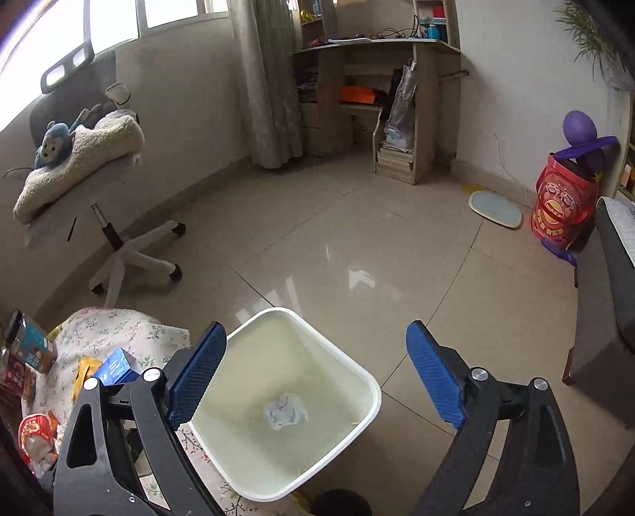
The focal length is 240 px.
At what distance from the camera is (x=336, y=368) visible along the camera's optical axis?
32.4cm

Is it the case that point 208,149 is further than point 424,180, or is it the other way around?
point 208,149

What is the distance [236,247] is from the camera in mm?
918

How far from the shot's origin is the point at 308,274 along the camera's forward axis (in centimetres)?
77.5

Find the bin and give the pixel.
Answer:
[348, 382]

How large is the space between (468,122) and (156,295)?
1.60m

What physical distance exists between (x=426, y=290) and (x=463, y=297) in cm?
12.0

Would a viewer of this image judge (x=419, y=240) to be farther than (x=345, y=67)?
No

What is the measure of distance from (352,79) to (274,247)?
1.21 m

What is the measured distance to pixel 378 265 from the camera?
2.519 ft

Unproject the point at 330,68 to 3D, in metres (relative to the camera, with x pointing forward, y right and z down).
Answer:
(1.108, 0.076, -1.114)

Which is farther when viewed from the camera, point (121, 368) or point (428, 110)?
point (428, 110)

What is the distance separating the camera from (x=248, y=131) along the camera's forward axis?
1.21m

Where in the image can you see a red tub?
(563,206)

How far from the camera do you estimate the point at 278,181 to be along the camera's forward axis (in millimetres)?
1281

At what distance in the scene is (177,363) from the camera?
71 mm

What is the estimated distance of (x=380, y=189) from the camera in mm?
1101

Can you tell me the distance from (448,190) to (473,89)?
21.94 inches

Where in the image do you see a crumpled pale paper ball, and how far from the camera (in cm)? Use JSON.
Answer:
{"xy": [286, 412], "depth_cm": 43.4}

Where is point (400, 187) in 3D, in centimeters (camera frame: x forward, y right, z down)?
(110.2, 39.8, -34.7)

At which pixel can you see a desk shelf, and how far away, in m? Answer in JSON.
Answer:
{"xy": [396, 119], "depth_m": 0.918}

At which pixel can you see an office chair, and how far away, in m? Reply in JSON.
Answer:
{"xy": [119, 255], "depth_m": 0.748}
